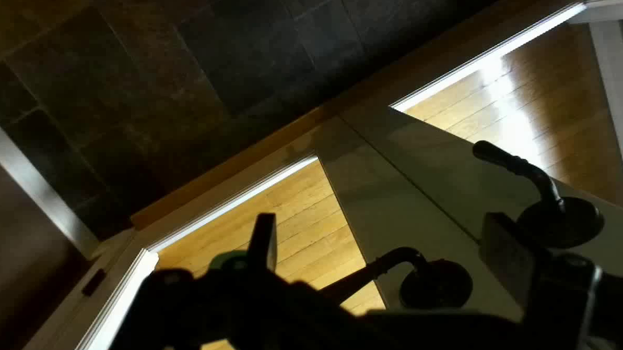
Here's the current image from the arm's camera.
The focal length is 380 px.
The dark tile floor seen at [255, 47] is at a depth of 114.4 centimeters.
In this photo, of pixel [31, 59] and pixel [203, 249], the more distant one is pixel [203, 249].
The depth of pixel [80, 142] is 118.7 centimeters.
